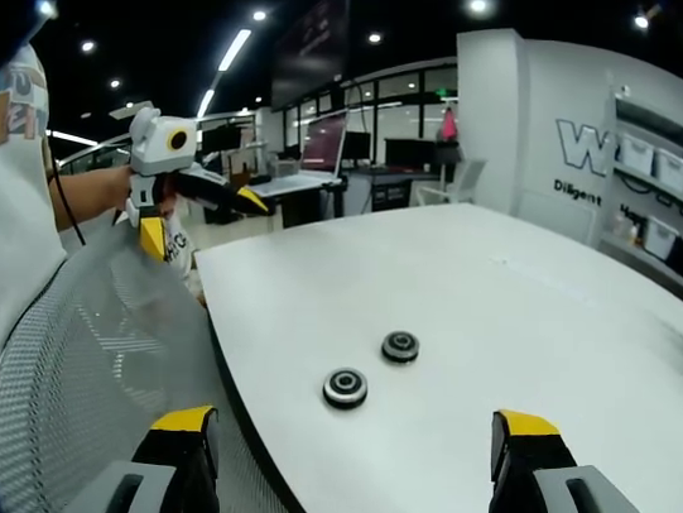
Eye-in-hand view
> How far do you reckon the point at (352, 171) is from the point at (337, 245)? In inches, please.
Approx. 71.1 inches
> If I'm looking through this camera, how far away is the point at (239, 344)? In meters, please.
Approx. 0.306 meters
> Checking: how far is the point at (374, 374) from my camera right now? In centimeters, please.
Approx. 26.4 centimeters
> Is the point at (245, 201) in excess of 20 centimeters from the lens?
Yes
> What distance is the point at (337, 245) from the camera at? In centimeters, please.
Approx. 61.0 centimeters
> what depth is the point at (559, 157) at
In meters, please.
Approx. 1.619 meters
